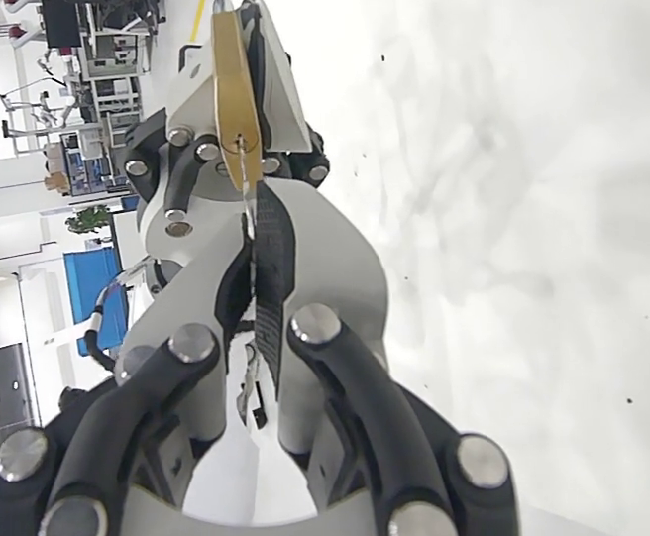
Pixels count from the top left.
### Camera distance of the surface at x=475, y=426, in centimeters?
It's 35.2 cm away.

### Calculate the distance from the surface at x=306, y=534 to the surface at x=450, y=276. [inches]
Estimated: 11.0 in.

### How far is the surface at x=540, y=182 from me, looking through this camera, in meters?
Around 0.247 m.

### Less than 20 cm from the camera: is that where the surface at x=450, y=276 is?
no

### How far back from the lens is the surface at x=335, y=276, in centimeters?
Approximately 10.1 cm.

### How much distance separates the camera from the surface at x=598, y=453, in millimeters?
Roughly 268 mm.

